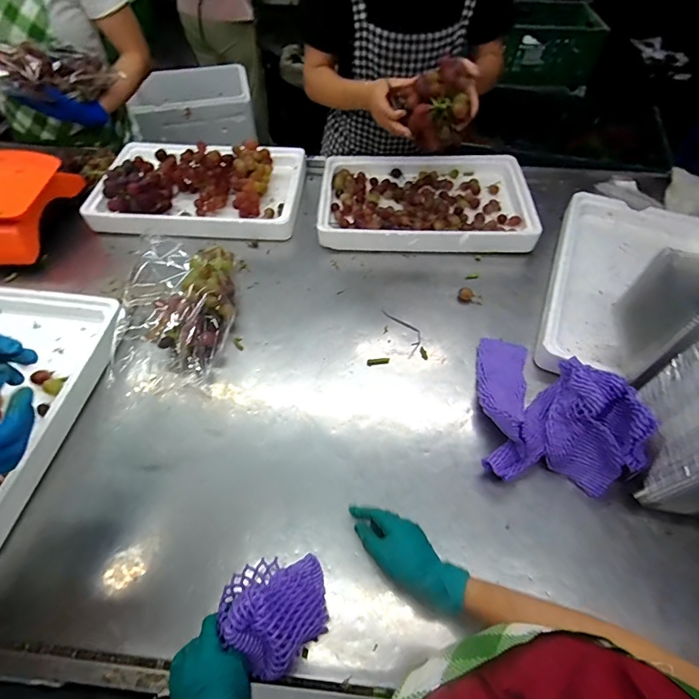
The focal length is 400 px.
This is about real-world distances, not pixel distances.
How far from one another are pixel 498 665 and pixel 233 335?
66.1 centimetres

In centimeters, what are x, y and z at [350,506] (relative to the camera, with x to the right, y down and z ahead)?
(0.1, 22.2, 56.9)

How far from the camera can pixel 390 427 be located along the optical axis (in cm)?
65.9

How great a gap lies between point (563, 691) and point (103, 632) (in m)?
0.535

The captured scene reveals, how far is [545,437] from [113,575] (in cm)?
63.7

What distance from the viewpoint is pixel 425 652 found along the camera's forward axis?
482 mm

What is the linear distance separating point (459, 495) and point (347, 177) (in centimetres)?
84.6

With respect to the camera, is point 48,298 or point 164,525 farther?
point 48,298

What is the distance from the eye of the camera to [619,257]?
0.864 meters

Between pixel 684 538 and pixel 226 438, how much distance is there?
2.250ft

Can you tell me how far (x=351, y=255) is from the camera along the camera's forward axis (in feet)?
2.988

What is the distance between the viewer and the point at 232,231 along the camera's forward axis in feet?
3.077

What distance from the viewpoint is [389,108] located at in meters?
0.807

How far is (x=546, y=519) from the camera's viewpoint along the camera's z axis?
1.869ft

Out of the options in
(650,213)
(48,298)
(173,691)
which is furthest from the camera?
(650,213)

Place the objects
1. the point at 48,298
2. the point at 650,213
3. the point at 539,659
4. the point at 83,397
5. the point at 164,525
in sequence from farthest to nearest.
the point at 650,213 → the point at 48,298 → the point at 83,397 → the point at 164,525 → the point at 539,659

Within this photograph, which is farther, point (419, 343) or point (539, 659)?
point (419, 343)

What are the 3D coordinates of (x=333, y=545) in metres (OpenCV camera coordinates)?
(-0.022, 0.270, 0.553)

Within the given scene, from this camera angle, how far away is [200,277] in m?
0.750

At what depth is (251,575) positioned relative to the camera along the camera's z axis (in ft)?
1.635

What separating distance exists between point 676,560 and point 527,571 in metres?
0.208

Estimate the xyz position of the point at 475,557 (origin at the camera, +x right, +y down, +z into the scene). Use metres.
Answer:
(0.170, 0.281, 0.542)

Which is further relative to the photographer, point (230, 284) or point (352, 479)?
point (230, 284)
